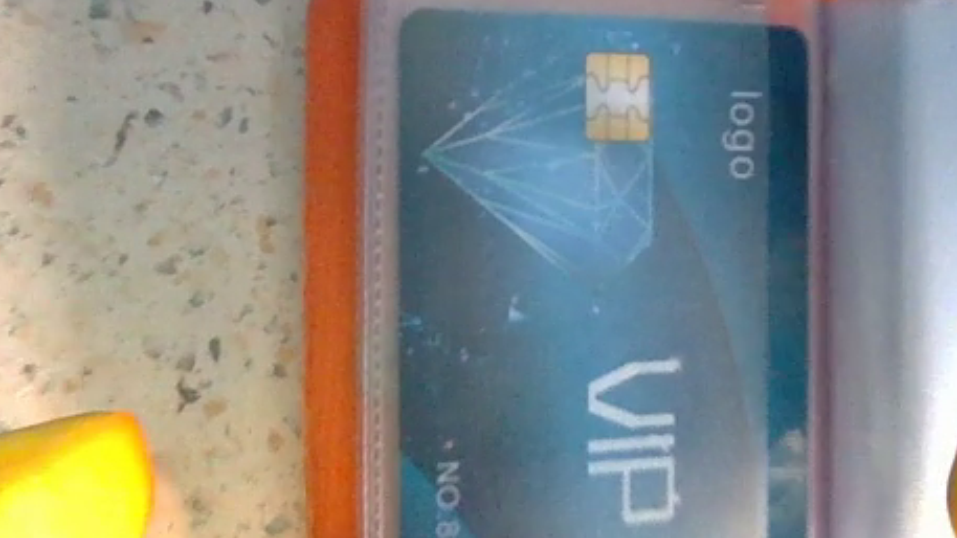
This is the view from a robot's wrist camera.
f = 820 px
The forward offset of the orange card holder at (331, 292) from the gripper's fingertips along the gripper's pointing direction is 1.6 centimetres.
Taken left-right from the claw, the teal VIP credit card at (589, 333) is located 0.5 centimetres to the right.
Along where the gripper points, the separation between its tips and the teal VIP credit card at (589, 333) is 1.2 centimetres.
